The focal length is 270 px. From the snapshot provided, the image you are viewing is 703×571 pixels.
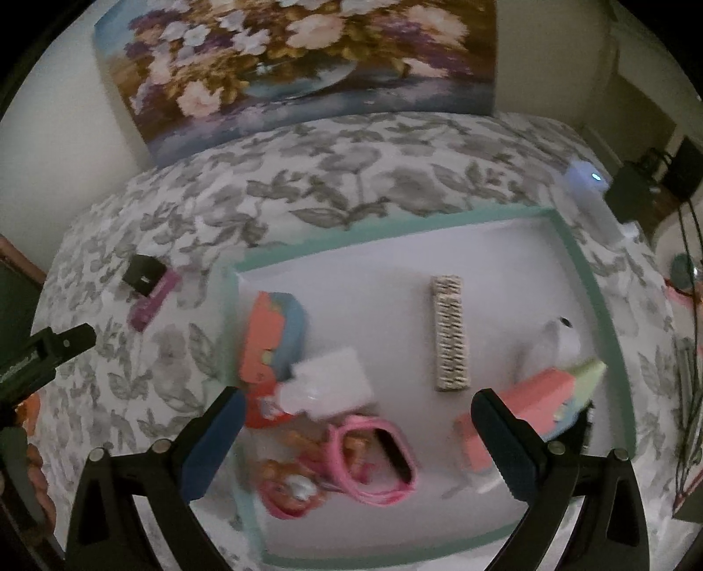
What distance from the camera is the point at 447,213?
22.7cm

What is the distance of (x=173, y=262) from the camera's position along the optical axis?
25.4 cm

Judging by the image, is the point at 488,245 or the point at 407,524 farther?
the point at 488,245

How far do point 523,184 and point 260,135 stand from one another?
366mm

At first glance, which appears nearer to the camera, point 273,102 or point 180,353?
point 180,353

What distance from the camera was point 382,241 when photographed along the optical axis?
20.5 cm

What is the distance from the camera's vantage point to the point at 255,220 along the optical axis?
0.253 meters

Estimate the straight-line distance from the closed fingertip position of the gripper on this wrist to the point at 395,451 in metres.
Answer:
0.057

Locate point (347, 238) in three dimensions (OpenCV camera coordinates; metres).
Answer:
(-0.007, -0.054, 0.200)

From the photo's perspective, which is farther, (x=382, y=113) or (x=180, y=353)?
(x=382, y=113)

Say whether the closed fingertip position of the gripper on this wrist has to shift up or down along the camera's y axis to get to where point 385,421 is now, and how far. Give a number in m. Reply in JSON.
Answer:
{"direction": "down", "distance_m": 0.032}

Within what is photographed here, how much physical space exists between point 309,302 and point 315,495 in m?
0.139

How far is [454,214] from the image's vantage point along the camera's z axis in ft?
0.624

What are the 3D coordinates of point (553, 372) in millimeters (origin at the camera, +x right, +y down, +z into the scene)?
(104, 33, 112)

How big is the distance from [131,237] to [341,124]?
0.353 m

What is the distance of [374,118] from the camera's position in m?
0.306

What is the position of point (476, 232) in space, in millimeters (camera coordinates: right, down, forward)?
(102, -65, 206)

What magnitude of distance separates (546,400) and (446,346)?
75mm

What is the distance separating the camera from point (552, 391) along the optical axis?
105 mm

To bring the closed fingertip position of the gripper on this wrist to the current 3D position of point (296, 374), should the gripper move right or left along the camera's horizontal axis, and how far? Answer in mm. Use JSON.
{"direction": "left", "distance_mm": 38}

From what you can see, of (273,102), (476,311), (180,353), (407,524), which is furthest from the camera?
(273,102)

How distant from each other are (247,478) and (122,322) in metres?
0.242

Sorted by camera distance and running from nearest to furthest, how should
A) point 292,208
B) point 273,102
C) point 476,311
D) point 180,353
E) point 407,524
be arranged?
point 407,524 < point 476,311 < point 180,353 < point 292,208 < point 273,102

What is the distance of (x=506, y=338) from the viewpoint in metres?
0.176

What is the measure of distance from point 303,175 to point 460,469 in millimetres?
312

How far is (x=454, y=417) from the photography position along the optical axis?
0.162 metres

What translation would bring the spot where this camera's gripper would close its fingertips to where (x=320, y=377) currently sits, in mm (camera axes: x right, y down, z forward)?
(-23, 4, 29)
